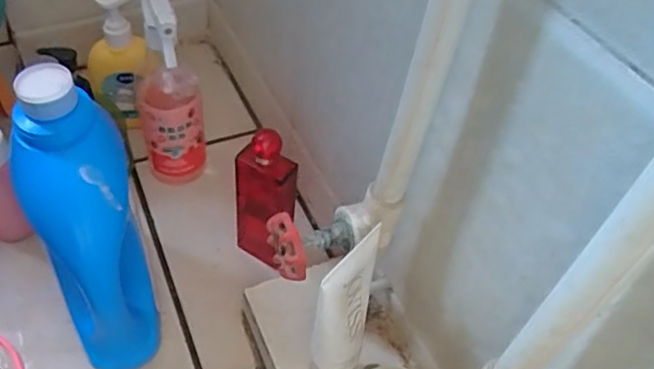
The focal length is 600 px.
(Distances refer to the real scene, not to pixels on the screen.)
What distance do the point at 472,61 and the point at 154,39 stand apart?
0.319m

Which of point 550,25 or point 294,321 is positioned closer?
point 550,25

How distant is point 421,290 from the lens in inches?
18.63

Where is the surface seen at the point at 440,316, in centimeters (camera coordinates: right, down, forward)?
(8.3, 9.8, 45.6)

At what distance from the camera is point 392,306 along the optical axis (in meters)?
0.534

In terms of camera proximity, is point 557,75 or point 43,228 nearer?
point 557,75

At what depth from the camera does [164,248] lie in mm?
626

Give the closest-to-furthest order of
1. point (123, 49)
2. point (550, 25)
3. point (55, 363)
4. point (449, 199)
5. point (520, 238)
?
point (550, 25), point (520, 238), point (449, 199), point (55, 363), point (123, 49)

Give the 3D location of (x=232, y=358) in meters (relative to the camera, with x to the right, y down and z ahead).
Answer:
(-0.088, 0.162, 0.550)

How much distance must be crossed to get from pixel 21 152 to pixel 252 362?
0.277 m

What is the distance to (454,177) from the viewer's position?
0.385m

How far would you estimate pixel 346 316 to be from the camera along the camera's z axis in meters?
0.422

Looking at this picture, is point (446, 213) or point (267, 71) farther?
point (267, 71)

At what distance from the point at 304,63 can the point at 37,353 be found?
37.3 centimetres

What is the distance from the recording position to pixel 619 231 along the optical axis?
0.804 ft

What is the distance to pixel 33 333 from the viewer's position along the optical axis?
0.541 metres

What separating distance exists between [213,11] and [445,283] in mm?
533

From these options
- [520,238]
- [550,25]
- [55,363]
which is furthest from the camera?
[55,363]

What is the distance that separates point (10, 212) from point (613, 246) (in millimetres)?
540

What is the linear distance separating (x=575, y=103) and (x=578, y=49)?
0.023 meters

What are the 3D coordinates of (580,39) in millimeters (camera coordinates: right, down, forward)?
(106, -61, 270)

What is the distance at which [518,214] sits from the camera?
337 millimetres

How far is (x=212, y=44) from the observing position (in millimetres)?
831
